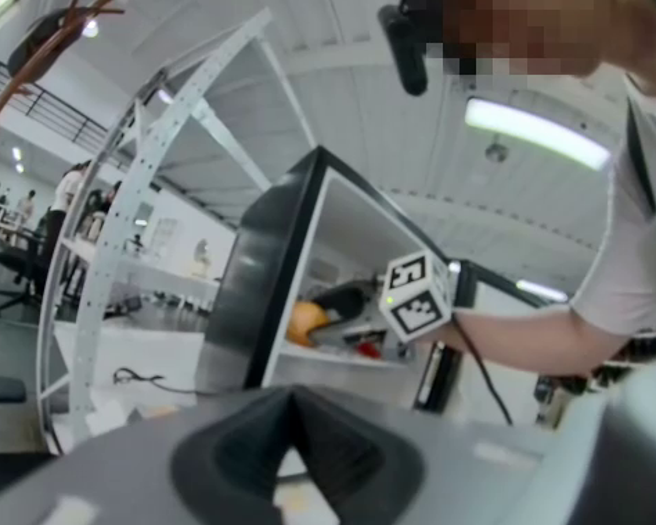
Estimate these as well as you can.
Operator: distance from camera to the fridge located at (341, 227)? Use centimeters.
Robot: 39.5
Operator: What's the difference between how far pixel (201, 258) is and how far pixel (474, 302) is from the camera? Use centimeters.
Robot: 320.1
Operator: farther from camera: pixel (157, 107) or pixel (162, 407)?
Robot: pixel (157, 107)
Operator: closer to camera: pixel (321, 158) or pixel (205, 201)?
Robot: pixel (321, 158)
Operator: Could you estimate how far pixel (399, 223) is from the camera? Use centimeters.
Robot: 34.3
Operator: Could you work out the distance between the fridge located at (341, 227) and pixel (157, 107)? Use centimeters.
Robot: 108.7
